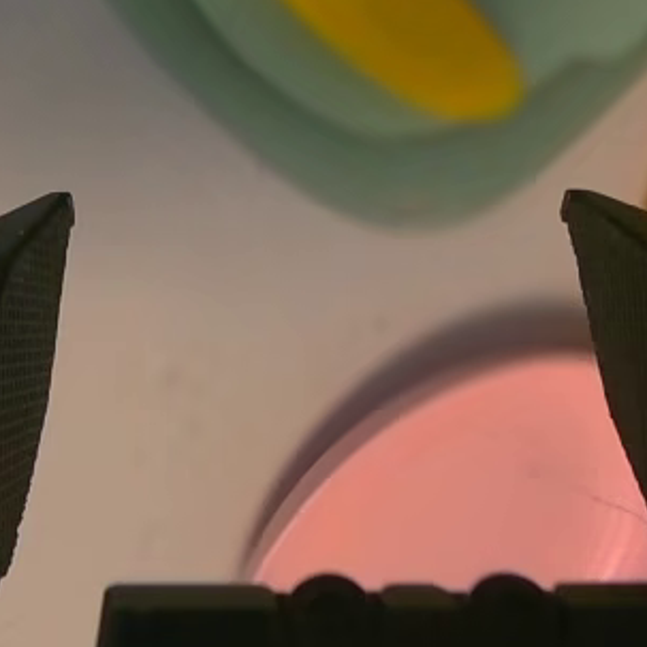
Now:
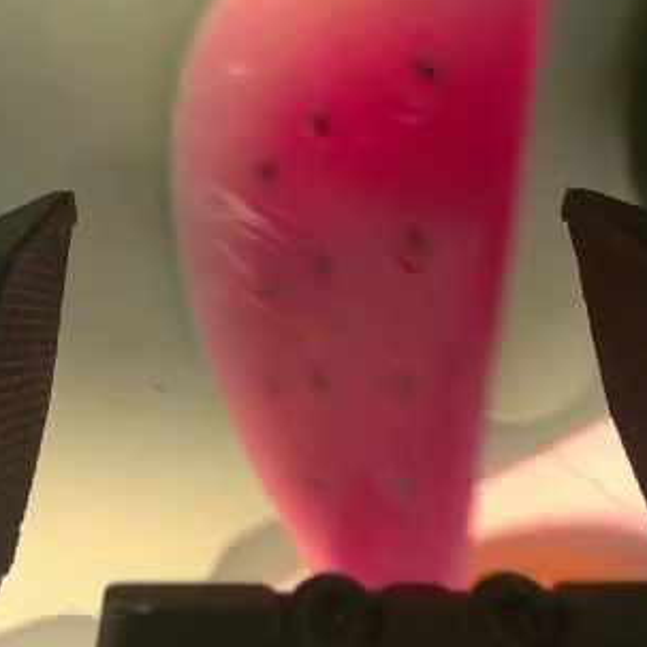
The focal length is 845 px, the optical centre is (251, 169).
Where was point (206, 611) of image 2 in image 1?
on the gripper
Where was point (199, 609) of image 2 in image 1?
on the gripper
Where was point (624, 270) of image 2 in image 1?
on the gripper
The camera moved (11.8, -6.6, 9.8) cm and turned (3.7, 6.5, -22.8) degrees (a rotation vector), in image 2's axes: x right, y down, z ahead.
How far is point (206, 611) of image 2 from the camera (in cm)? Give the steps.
Match in image 1: it moves with the camera, so can't triangulate
Depth ≈ 6.2 cm
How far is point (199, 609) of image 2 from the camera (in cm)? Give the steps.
Match in image 1: it moves with the camera, so can't triangulate
Depth ≈ 6.2 cm
